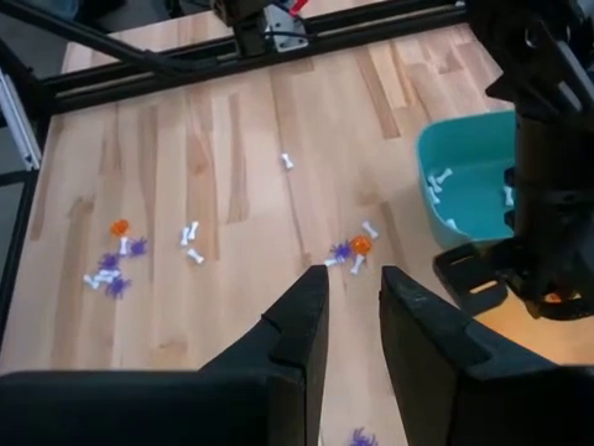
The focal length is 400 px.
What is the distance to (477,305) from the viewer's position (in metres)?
0.272

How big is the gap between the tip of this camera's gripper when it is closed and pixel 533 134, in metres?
0.181

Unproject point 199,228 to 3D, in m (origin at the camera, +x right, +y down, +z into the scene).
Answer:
(-0.126, 0.007, 0.533)

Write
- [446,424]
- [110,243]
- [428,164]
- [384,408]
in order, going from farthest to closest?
[110,243], [428,164], [384,408], [446,424]

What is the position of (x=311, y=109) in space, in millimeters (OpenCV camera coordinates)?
(22, -170, 600)

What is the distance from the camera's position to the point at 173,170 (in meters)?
0.588

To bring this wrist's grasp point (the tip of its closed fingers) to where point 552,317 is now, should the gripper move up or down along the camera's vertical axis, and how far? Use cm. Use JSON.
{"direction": "down", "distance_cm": 4.8}

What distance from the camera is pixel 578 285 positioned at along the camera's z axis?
0.247 metres

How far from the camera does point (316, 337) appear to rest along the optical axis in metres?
0.069

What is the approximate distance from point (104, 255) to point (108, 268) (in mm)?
20

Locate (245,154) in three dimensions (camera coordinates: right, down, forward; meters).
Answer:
(-0.073, -0.099, 0.581)

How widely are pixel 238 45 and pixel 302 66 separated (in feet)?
0.354

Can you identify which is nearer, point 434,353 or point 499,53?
point 434,353

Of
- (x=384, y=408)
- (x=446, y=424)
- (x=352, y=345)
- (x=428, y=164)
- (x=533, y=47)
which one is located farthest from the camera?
(x=428, y=164)

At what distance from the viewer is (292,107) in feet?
1.998

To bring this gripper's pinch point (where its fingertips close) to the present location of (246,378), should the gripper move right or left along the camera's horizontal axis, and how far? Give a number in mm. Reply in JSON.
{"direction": "left", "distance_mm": 22}

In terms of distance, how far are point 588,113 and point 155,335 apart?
0.458 metres

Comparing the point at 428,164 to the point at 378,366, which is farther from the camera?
the point at 428,164

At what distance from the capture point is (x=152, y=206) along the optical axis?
564mm

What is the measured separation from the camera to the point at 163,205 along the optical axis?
1.842ft

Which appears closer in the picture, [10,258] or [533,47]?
[533,47]

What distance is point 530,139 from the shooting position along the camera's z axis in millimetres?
229

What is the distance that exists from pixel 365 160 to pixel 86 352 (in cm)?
41.5

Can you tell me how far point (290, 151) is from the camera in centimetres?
56.8

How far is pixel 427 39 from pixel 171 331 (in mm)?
574

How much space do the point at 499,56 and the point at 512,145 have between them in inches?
12.46

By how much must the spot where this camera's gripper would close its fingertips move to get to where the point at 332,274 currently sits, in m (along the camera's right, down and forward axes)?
(0.025, 0.042, 0.362)
